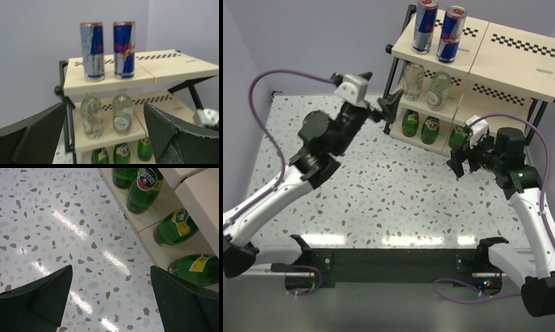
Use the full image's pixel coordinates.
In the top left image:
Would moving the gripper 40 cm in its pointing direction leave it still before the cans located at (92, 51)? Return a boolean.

False

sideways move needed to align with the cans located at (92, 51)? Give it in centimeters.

3.3 cm to the left

